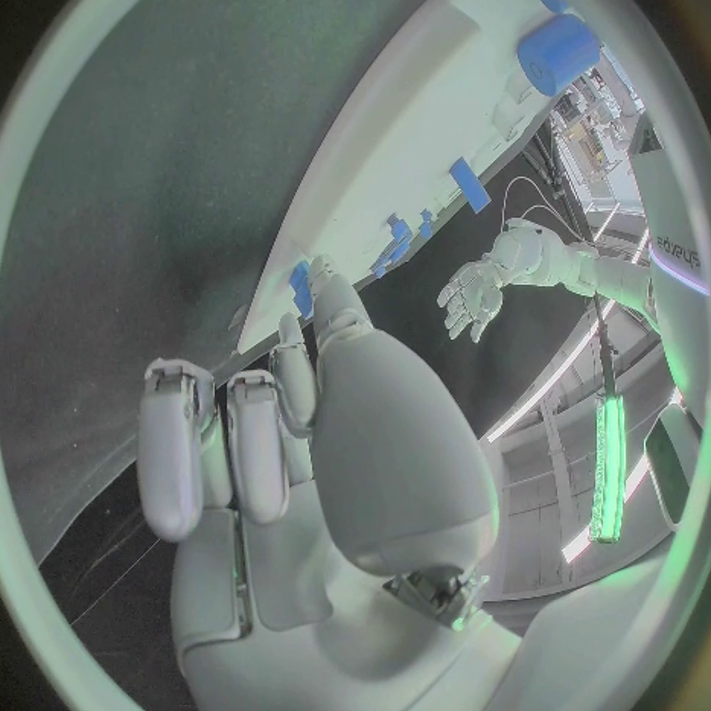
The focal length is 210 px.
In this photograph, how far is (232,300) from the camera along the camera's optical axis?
0.355 feet

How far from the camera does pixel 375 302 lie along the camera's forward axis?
1.131 meters

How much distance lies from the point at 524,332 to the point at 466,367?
1.436ft

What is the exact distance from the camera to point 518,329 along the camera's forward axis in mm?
1058

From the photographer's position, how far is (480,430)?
4.357 ft

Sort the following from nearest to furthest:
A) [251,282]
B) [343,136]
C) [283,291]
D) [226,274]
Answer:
[343,136]
[226,274]
[251,282]
[283,291]

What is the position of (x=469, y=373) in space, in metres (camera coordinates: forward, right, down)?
(1.202, 0.730, 0.094)

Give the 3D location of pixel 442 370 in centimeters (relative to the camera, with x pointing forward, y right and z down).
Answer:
(122.0, 54.1, 7.6)

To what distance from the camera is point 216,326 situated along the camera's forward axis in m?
0.116

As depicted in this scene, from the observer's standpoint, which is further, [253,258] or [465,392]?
[465,392]

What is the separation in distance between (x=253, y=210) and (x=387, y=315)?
1113 millimetres

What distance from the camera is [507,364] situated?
1140 mm

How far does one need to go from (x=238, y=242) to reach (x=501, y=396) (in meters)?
1.586

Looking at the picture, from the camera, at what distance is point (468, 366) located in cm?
118.7

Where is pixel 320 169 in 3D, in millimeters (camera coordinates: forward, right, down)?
(70, -14, -61)

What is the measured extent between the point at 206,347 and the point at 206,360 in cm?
1.8

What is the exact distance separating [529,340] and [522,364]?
0.139 meters

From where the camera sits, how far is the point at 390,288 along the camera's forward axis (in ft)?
3.597

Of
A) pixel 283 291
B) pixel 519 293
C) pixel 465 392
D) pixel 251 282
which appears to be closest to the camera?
pixel 251 282

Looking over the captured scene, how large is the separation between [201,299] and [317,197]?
0.226 ft

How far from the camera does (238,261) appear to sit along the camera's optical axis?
0.085 m

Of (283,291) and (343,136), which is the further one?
(283,291)

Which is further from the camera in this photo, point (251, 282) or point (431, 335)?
point (431, 335)
